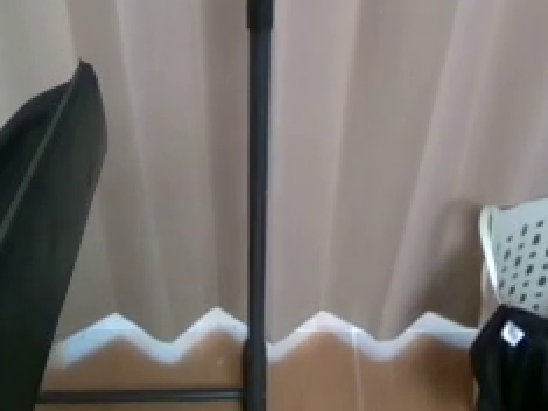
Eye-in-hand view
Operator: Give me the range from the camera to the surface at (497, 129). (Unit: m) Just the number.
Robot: 1.1
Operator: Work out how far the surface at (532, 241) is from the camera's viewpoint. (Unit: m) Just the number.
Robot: 1.3
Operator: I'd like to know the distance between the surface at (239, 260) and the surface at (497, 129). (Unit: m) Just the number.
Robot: 0.5
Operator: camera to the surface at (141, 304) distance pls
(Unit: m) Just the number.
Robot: 1.3
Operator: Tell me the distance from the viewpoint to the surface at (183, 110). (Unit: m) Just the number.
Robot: 1.1
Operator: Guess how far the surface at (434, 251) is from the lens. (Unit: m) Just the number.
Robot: 1.3
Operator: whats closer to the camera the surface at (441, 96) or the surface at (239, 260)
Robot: surface at (441, 96)
